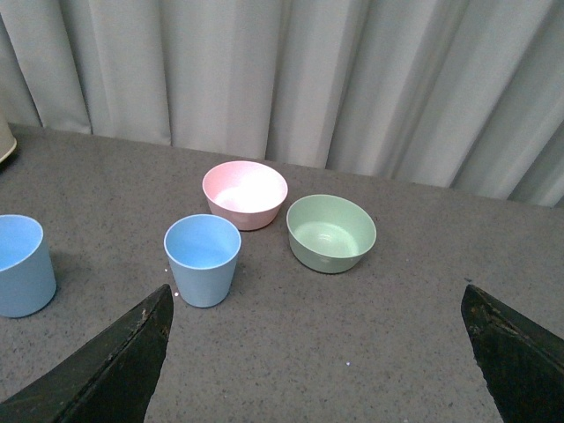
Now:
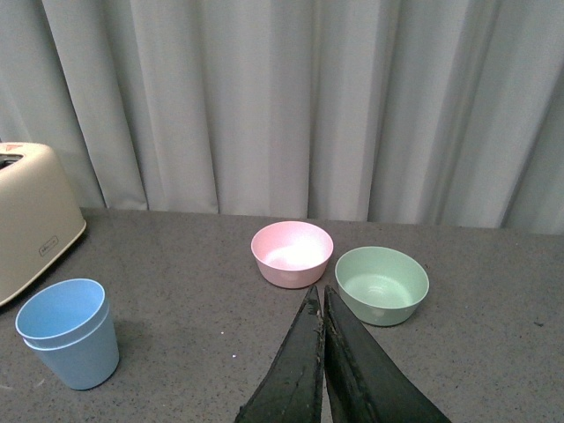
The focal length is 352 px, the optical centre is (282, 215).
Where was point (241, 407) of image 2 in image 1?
[178, 342]
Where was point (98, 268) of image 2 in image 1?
[31, 193]
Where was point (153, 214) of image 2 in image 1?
[98, 140]
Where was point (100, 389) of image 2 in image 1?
[30, 320]
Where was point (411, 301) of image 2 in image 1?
[356, 252]
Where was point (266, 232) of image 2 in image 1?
[219, 170]
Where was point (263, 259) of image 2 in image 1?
[214, 198]
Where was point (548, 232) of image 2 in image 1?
[491, 195]
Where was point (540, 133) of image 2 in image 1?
[502, 98]
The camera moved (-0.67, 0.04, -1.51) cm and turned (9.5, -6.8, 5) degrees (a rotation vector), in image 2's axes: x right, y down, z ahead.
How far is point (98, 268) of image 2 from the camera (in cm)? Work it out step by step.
In image 1: (31, 193)
Lens distortion: small
With the camera's turn undone = (31, 193) rotated by (-9.5, 6.8, -5) degrees = (89, 270)
Parallax in x = 89 − 98 = -9 px, too small to triangulate
Depth by eye ≈ 54.2 cm
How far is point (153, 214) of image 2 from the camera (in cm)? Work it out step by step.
In image 1: (98, 140)
Lens distortion: small
With the camera's turn undone = (98, 140) rotated by (-9.5, 6.8, -5) degrees = (148, 215)
Parallax in x = 148 − 153 = -5 px, too small to triangulate
Depth by eye ≈ 67.8 cm
